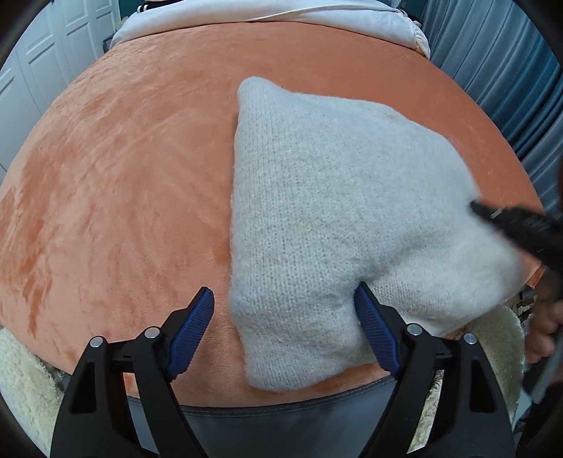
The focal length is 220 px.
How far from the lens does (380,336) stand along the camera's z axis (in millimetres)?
75

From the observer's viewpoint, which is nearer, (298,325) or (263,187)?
(298,325)

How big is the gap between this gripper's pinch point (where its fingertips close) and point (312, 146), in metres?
0.092

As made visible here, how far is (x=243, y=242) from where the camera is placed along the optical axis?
4.63 inches

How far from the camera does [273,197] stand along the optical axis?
0.401 feet

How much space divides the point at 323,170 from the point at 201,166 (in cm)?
13.2

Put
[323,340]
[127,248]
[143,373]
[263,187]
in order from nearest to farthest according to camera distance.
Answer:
1. [143,373]
2. [323,340]
3. [263,187]
4. [127,248]

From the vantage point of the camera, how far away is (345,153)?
0.136 m

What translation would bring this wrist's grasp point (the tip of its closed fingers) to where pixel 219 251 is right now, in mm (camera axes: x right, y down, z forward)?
(-47, -18, 34)

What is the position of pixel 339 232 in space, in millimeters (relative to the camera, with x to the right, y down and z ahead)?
(32, 2, 115)

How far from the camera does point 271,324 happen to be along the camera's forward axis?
4.02 inches

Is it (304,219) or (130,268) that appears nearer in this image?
(304,219)

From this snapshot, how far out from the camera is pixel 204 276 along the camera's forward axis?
153 millimetres

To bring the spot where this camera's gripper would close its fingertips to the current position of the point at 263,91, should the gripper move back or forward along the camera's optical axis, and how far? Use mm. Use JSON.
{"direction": "forward", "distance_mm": 27}

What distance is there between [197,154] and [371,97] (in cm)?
33.7

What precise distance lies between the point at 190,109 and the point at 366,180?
24.8 cm

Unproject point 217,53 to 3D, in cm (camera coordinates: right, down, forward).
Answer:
(-13.6, -38.3, 34.5)

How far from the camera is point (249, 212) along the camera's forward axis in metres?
0.122

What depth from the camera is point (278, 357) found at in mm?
102

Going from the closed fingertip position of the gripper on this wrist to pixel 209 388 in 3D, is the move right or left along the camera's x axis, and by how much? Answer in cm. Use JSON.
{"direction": "left", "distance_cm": 5.0}

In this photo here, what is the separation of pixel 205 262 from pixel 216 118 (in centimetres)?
18.2

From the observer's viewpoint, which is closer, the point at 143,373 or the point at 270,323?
the point at 143,373

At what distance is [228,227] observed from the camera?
177 mm

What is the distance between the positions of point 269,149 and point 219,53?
412mm

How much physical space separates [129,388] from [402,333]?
0.621 feet

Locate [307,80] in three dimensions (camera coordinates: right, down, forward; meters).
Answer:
(0.048, -0.256, 0.310)

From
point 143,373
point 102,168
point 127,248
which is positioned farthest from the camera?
point 102,168
